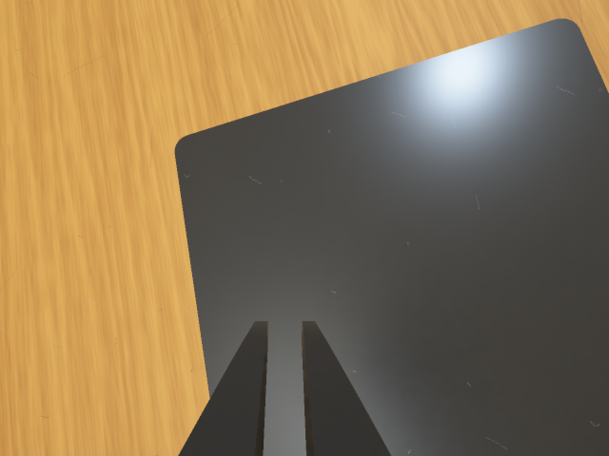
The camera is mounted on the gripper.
- Is the spot at pixel (324, 75) at a shallower depth than the spot at pixel (276, 387)? Reply YES or NO.
- NO
- Estimate the camera's range to the spot at pixel (377, 140). Give it in m.
- 0.243 meters
- Could you estimate how far the spot at pixel (92, 191) is from the camera, in m?
- 0.276 meters
- Along the viewing direction, how far away is the spot at pixel (331, 64), in m?
- 0.261 meters
